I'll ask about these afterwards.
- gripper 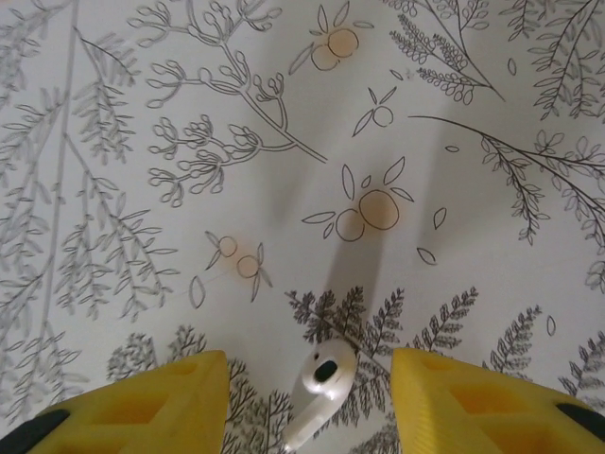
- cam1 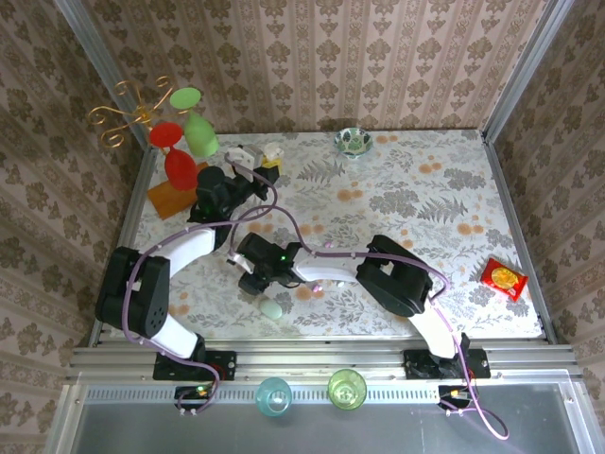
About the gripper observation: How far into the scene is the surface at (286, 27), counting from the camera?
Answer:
12.5 cm
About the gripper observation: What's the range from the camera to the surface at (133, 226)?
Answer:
11.8 cm
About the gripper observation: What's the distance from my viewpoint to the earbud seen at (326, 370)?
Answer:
9.5 cm
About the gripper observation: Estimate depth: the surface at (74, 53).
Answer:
13.0 cm
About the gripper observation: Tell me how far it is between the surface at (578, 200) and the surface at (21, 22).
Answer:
19.8 cm
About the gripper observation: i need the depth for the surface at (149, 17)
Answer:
13.0 cm
